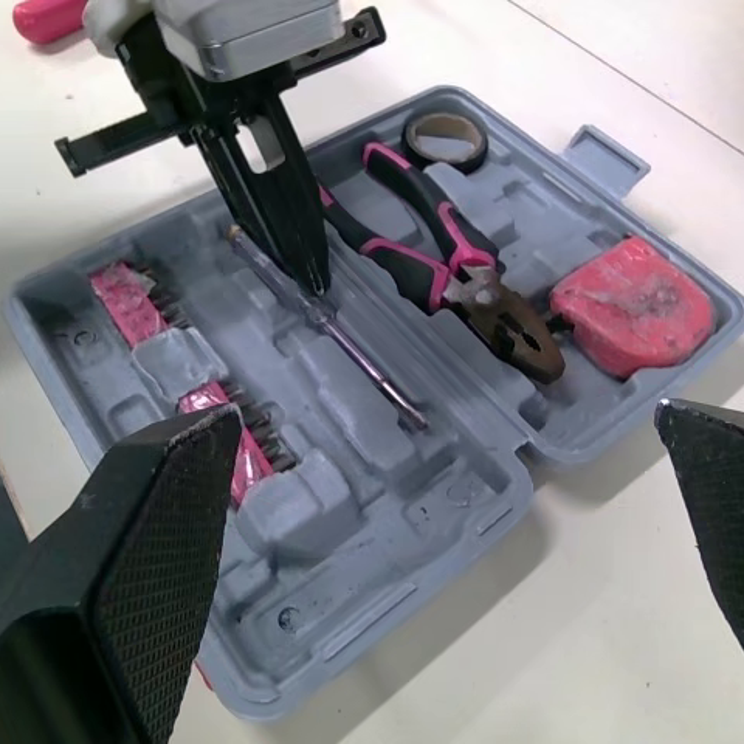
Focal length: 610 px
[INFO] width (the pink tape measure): 57 mm
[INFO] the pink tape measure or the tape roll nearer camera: the pink tape measure
